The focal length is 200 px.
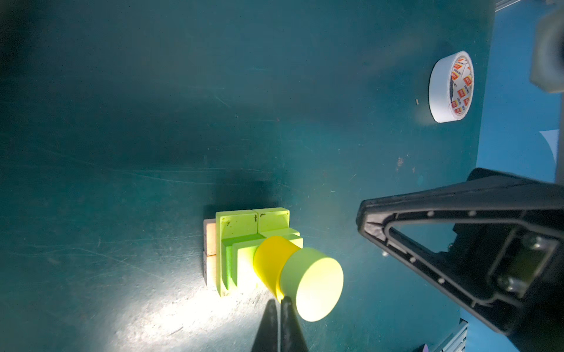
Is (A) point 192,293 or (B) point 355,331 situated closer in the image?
(A) point 192,293

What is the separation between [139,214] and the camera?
143mm

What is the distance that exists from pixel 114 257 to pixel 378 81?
31.9cm

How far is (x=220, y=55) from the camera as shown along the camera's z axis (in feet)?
0.518

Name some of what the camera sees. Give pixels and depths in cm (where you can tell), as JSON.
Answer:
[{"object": "yellow cylinder", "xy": [268, 262], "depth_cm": 11.8}, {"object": "white tape roll", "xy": [448, 88]}, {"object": "lime cylinder", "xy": [317, 283], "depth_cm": 10.0}]

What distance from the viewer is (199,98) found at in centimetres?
15.4

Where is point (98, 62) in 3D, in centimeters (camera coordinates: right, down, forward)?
(-11.4, -7.5, 12.4)

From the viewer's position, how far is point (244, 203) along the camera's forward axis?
182 millimetres

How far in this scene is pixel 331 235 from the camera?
24.1cm

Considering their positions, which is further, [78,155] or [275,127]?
[275,127]

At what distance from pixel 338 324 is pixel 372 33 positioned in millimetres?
350

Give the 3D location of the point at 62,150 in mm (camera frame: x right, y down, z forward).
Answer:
(-133, -22, 120)

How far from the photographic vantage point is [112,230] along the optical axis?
137 mm

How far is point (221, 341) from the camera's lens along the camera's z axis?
186 millimetres

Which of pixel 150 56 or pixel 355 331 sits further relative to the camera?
pixel 355 331

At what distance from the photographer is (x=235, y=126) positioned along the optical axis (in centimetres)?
17.0

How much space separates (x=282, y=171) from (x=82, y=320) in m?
0.182

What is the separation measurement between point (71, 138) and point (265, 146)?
0.132 meters
